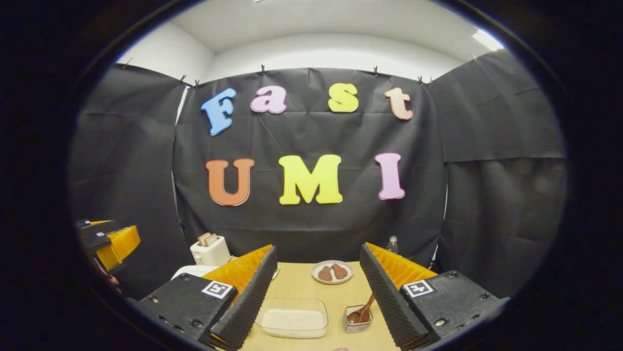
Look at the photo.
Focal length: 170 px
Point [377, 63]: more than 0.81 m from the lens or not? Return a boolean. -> True
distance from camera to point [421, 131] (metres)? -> 0.960
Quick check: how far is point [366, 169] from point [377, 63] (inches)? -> 45.2
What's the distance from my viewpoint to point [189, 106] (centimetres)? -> 81.1
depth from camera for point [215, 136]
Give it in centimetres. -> 89.9
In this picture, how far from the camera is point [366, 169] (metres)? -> 0.951
